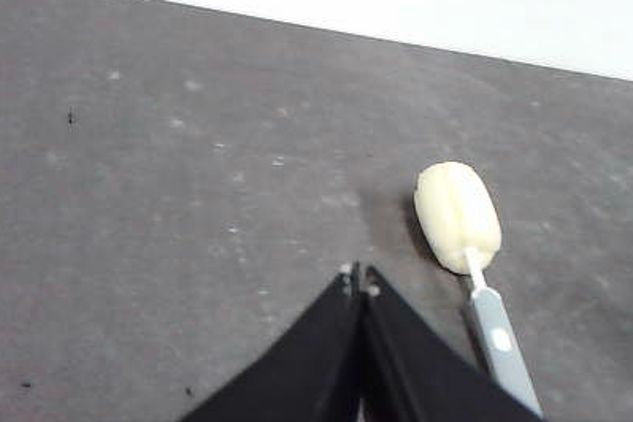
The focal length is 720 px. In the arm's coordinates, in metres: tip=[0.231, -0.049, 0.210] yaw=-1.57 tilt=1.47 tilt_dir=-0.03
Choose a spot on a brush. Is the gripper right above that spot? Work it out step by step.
Brush: pixel (462, 224)
Spot straight below the gripper: below the picture
Error right in the picture ≈ 0.115 m
Error up in the picture ≈ 0.299 m
Picture right, in the arm's axes = (cos(yaw), sin(yaw)) = (cos(-1.57), sin(-1.57)) = (0.001, -1.000)
Picture up, in the arm's axes = (-sin(yaw), cos(yaw)) = (1.000, 0.001)
Move = error right × picture right + error up × picture up = 0.115 × (0.001, -1.000) + 0.299 × (1.000, 0.001) = (0.299, -0.115) m
Target = tip + move = (0.231, -0.049) + (0.299, -0.115) = (0.530, -0.164) m
Distance to move = √(0.299² + (-0.115)²) = 0.320 m
Lined up (within 0.02 m)? 0.320 ≥ 0.02, so no
